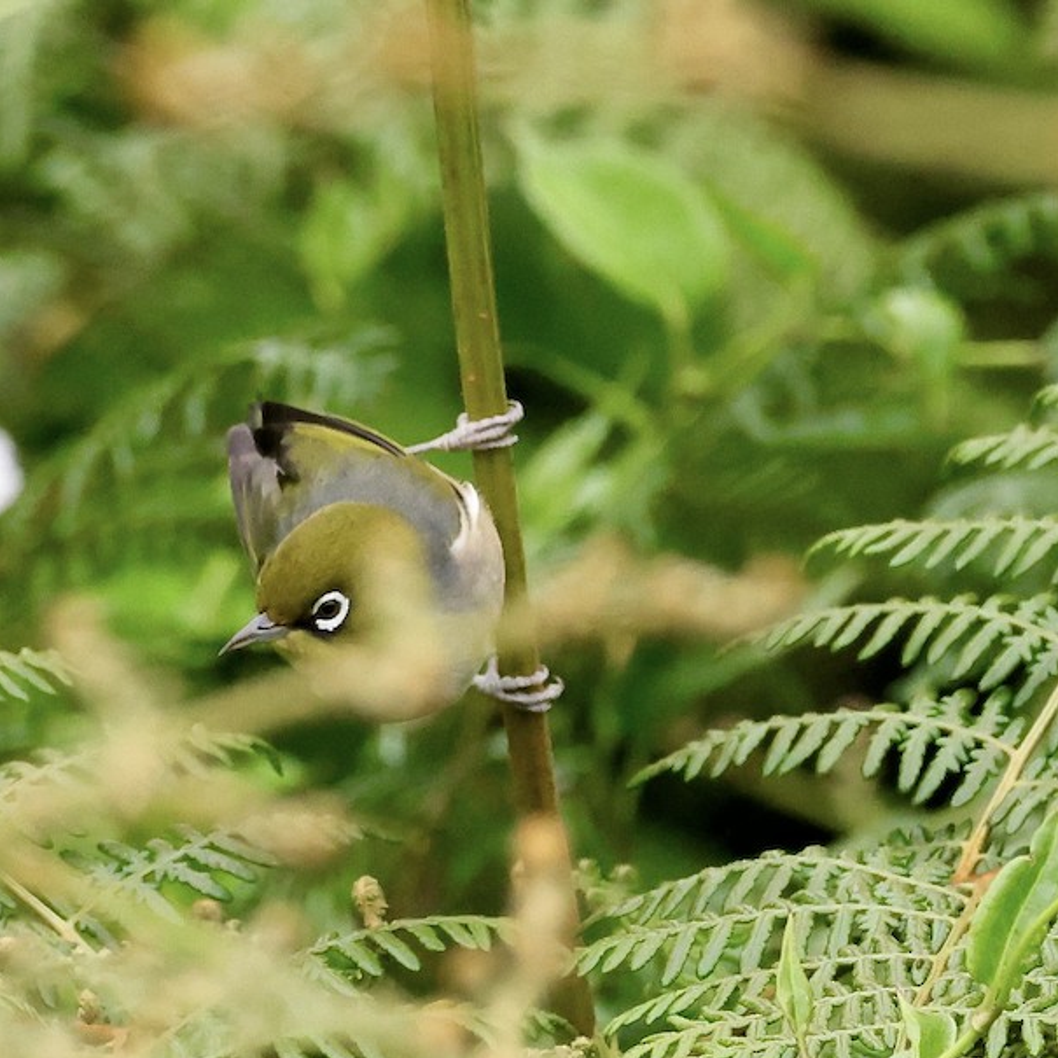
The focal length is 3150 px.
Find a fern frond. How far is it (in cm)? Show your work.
Pixel: (875, 735)
Endpoints: (644, 772), (1016, 738)
Span in the image = sqrt((1016 - 644)^2 + (772 - 738)^2) = 374 px
Physical span: about 6.4 cm
Distance = focal length * physical span / span in the image = 3150 * 6.4 / 374 = 53.9 cm
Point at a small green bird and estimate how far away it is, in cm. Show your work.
Pixel: (368, 534)
Endpoints: (238, 424), (549, 705)
Span in the image = sqrt((549 - 238)^2 + (705 - 424)^2) = 419 px
Physical span: about 8.4 cm
Distance = focal length * physical span / span in the image = 3150 * 8.4 / 419 = 63.2 cm
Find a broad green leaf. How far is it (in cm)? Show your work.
Pixel: (628, 221)
Endpoints: (520, 140), (723, 287)
Span in the image = sqrt((723 - 520)^2 + (287 - 140)^2) = 251 px
Physical span: about 6.4 cm
Distance = focal length * physical span / span in the image = 3150 * 6.4 / 251 = 80.3 cm
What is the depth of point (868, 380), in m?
0.779
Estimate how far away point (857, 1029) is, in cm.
47.9
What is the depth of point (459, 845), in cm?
66.0
